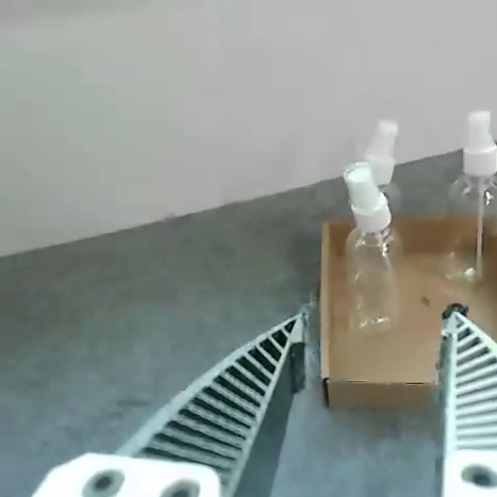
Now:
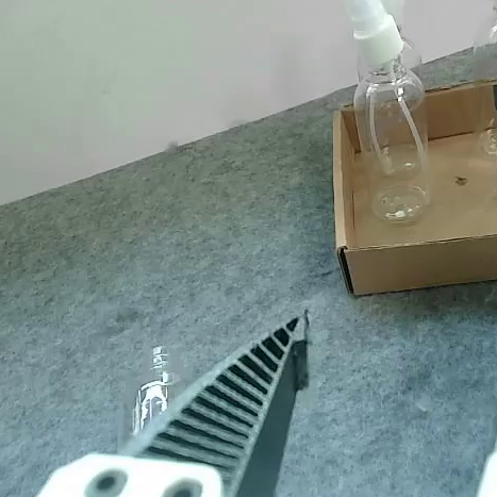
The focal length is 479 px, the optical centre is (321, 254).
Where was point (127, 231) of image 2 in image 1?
[125, 307]
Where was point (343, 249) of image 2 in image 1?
[325, 379]
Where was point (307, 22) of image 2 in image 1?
[306, 127]
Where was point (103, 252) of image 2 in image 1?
[103, 327]
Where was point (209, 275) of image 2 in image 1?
[202, 366]
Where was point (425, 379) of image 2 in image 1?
[382, 494]
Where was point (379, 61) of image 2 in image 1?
[370, 230]
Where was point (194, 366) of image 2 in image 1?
hidden
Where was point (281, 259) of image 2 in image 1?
hidden
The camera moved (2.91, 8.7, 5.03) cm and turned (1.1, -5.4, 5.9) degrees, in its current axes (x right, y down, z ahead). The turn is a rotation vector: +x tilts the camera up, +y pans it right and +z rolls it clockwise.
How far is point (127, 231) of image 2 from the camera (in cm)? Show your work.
Same point in image 1: (125, 307)
Lens distortion: small
Corrected for the turn = (125, 307) rotated by (-1.1, 5.4, -5.9) degrees = (182, 331)
Parallax in y = 331 − 231 = 100 px
Pixels from centre = 331 − 254 = 77 px
Depth = (focal length × move down − pixels from centre × move ahead) / parallax = (479 × 8.7 − 77 × 5.03) / 100 = (4167.3 − 387.31) / 100 = 3779.99 / 100 = 37.8 cm
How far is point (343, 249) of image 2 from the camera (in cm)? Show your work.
Same point in image 1: (325, 379)
Lens distortion: small
Corrected for the turn = (325, 379) rotated by (-1.1, 5.4, -5.9) degrees = (384, 386)
Parallax in y = 386 − 249 = 137 px
Pixels from centre = 386 − 254 = 132 px
Depth = (focal length × move down − pixels from centre × move ahead) / parallax = (479 × 8.7 − 132 × 5.03) / 137 = (4167.3 − 663.96) / 137 = 3503.34 / 137 = 25.6 cm
